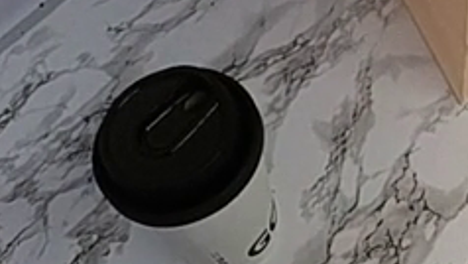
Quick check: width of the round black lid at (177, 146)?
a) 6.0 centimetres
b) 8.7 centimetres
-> b)
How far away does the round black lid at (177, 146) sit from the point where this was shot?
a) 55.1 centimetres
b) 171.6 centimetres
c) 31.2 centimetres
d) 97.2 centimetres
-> c)
